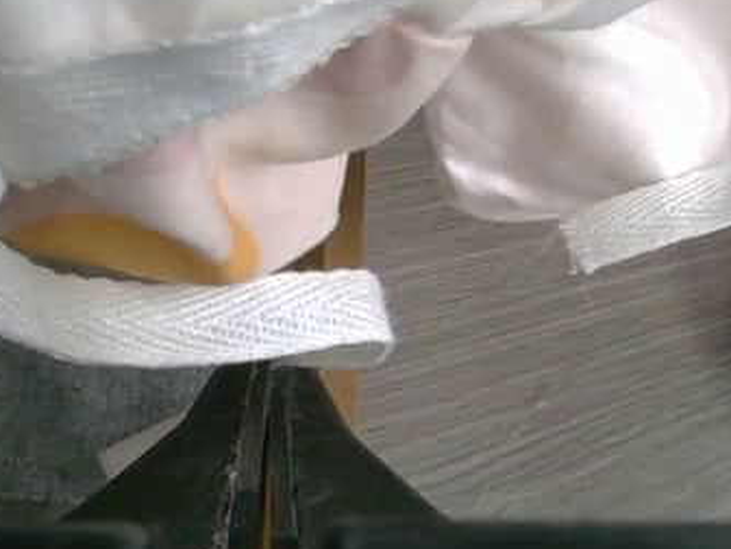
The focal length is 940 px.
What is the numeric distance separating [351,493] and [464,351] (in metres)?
0.25

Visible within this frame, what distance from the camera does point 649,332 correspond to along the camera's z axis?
1.271ft

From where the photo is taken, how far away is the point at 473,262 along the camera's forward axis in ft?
1.15

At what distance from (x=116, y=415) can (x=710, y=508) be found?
27.0 centimetres

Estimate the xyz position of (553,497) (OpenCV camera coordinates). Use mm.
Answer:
(66, 79, 342)

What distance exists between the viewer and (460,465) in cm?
32.5

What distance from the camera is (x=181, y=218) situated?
0.08m

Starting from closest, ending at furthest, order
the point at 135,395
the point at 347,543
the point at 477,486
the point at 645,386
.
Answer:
1. the point at 347,543
2. the point at 135,395
3. the point at 477,486
4. the point at 645,386

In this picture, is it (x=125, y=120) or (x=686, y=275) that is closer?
(x=125, y=120)

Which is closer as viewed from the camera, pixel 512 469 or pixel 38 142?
pixel 38 142

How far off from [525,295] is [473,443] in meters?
0.06

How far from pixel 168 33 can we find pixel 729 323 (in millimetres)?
389

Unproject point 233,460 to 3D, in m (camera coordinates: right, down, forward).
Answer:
(-0.014, 0.019, 0.096)

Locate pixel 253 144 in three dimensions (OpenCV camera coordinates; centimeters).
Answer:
(-1.0, -1.1, 7.9)

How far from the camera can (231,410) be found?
11.3 centimetres

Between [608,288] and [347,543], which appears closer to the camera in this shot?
[347,543]

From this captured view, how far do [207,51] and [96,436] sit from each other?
0.477 feet

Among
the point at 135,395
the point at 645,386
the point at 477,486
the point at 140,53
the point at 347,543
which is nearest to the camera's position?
the point at 347,543

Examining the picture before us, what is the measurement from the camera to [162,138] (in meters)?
0.07

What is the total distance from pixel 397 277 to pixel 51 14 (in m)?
0.27

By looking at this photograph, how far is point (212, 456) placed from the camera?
0.321 ft

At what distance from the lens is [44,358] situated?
0.630ft

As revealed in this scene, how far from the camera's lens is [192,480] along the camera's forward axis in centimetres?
9.0
